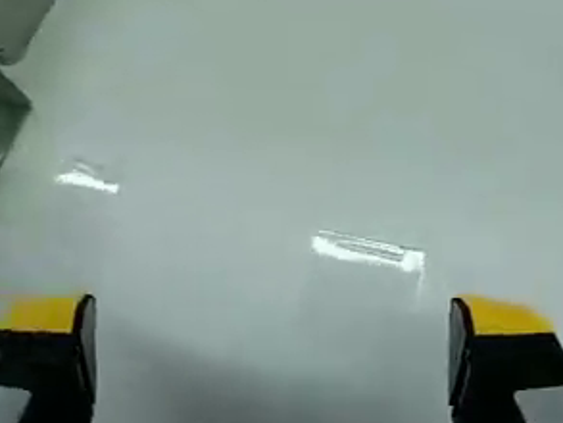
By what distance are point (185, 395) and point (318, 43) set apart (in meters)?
0.18

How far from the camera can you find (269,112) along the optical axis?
0.611 ft

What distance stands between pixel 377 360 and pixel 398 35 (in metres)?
0.15

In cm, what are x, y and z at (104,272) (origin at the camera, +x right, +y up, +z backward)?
(-8.1, -3.2, -17.7)

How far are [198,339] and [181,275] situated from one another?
2.9 cm

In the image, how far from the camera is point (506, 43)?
0.17 meters

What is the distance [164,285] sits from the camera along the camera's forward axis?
0.17m

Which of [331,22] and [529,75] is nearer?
[529,75]

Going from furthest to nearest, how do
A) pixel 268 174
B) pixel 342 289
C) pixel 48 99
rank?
pixel 48 99, pixel 268 174, pixel 342 289

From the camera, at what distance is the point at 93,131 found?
202 mm

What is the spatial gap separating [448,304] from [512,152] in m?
0.07

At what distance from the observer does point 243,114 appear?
18.8cm

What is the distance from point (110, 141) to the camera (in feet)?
0.65

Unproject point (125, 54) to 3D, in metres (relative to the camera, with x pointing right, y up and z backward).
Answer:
(-0.094, 0.091, -0.216)

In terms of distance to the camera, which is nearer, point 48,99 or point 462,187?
point 462,187

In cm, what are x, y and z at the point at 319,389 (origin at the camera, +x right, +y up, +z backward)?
(1.5, -7.0, -14.7)

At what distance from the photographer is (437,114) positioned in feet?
0.56

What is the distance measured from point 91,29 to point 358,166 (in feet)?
0.66

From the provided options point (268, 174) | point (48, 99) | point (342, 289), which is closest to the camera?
point (342, 289)

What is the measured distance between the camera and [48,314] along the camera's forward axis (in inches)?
3.36

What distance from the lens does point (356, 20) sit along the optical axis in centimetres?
19.4

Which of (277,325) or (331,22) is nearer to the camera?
(277,325)

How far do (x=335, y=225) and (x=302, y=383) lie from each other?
0.214 feet
